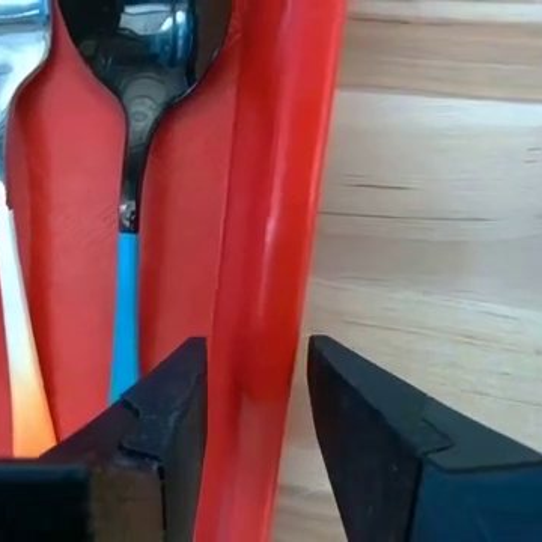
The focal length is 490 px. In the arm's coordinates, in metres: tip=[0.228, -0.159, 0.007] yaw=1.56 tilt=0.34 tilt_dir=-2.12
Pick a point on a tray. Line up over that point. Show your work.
Tray: pixel (240, 145)
Where the gripper would land: (263, 353)
Gap right in the image ≈ -0.009 m
Gap up in the image ≈ 0.046 m
Image right, in the arm's axes = (cos(yaw), sin(yaw)) = (cos(1.56), sin(1.56)) = (0.011, 1.000)
Image up, in the arm's axes = (-sin(yaw), cos(yaw)) = (-1.000, 0.011)
Move = gap right × image right + gap up × image up = -0.009 × (0.011, 1.000) + 0.046 × (-1.000, 0.011) = (-0.046, -0.008) m
New position = tip + move = (0.228, -0.159) + (-0.046, -0.008) = (0.182, -0.167) m
Length of the move = √((-0.046)² + (-0.008)²) = 0.047 m
Lined up before the move (within 0.02 m)? 0.047 ≥ 0.02, so no
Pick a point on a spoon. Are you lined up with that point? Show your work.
Spoon: pixel (149, 42)
Where the gripper would land: (263, 353)
Gap right in the image ≈ -0.030 m
Gap up in the image ≈ 0.069 m
Image right, in the arm's axes = (cos(yaw), sin(yaw)) = (cos(1.56), sin(1.56)) = (0.011, 1.000)
Image up, in the arm's axes = (-sin(yaw), cos(yaw)) = (-1.000, 0.011)
Move = gap right × image right + gap up × image up = -0.030 × (0.011, 1.000) + 0.069 × (-1.000, 0.011) = (-0.069, -0.029) m
New position = tip + move = (0.228, -0.159) + (-0.069, -0.029) = (0.159, -0.188) m
Length of the move = √((-0.069)² + (-0.029)²) = 0.075 m
Lined up (within 0.02 m)? 0.075 ≥ 0.02, so no
